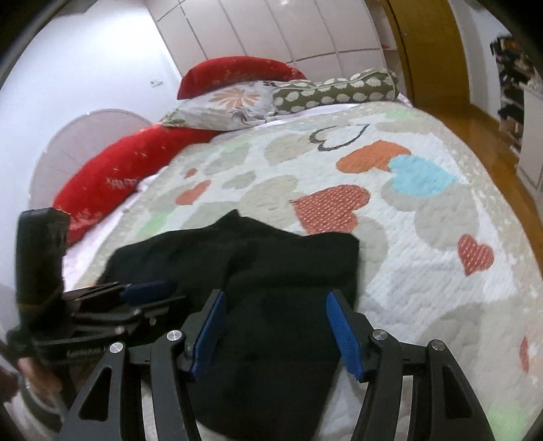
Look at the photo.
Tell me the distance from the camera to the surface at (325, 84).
about 51.1 cm
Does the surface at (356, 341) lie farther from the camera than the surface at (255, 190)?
no
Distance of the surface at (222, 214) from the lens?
about 30.5 cm
